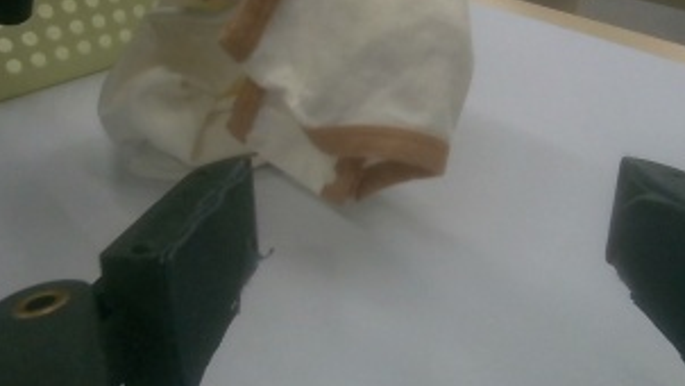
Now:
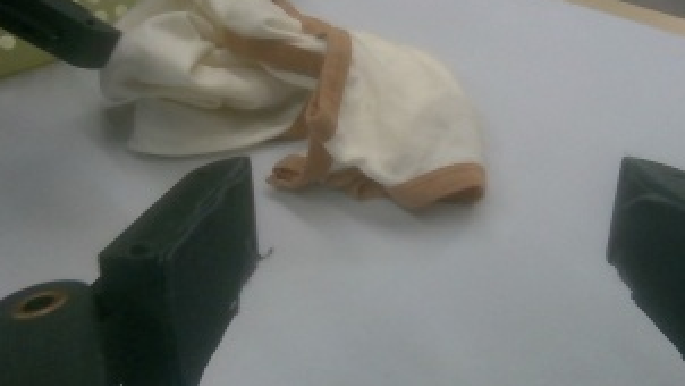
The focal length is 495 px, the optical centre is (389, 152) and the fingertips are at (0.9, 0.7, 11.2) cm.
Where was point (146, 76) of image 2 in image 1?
[143, 95]
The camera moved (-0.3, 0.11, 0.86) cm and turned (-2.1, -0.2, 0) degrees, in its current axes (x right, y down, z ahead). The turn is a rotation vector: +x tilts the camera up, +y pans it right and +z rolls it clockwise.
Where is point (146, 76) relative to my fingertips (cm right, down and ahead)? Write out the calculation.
In image 1: (143, 95)
Lens distortion: small
With the camera's turn undone = (143, 95) rotated by (2.1, 0.2, 0) degrees = (144, 77)
Shift in x = 144 - 146 = -2 px, too small to triangulate
Depth by eye: about 24.2 cm
Right of the camera = (x - centre x) * depth / focal length = (146 - 389) * 24.2 / 495 = -11.9 cm
Down from the camera = (y - centre y) * depth / focal length = (76 - 152) * 24.2 / 495 = -3.7 cm
From the fingertips = (right, down, depth) - fingertips = (-11.9, -3.7, 24.2) - (0.9, 0.7, 11.2) = (-12.8, -4.4, 13.0) cm
Between the fingers? no
